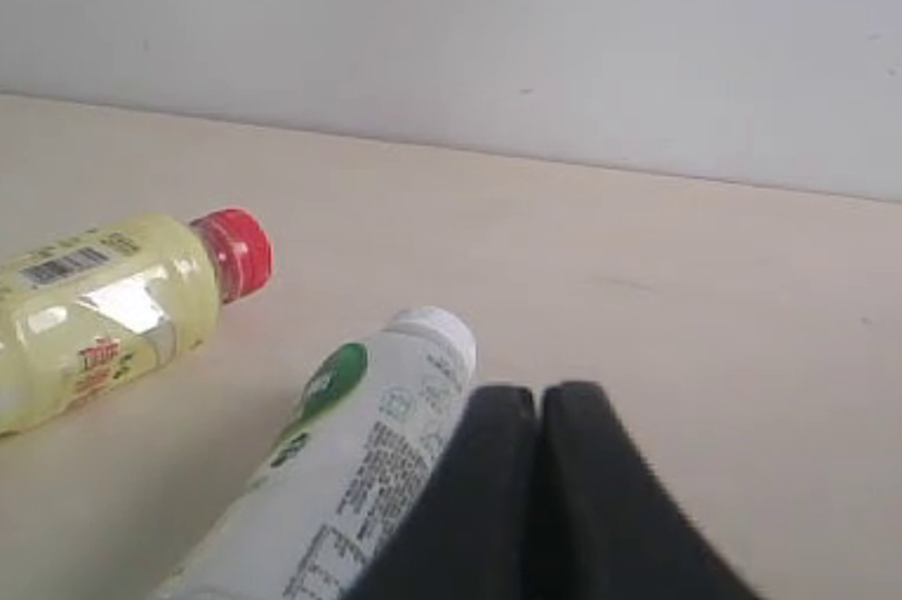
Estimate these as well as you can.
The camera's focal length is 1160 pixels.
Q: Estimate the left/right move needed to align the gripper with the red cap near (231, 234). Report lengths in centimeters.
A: 13.1 left
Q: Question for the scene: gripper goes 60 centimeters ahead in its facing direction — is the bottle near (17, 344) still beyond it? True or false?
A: False
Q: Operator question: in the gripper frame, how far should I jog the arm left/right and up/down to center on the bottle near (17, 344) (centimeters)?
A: 18.9 left / 15.0 down
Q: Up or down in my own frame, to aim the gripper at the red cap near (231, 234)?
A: down
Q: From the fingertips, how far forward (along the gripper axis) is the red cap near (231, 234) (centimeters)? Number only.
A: 38.5
